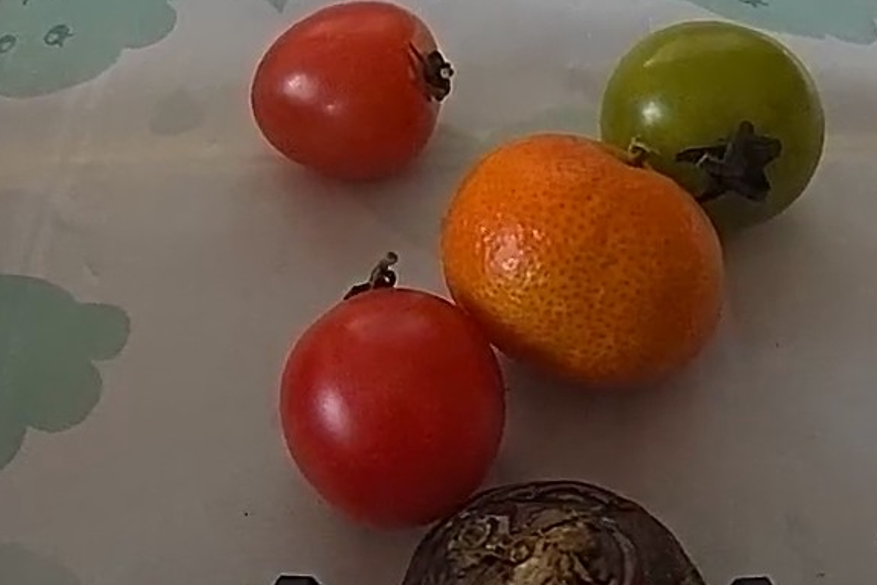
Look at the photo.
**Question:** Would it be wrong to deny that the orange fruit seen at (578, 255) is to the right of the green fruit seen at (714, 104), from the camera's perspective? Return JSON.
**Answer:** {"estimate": "no"}

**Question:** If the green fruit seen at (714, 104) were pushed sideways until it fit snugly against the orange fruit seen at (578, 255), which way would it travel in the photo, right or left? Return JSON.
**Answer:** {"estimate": "left"}

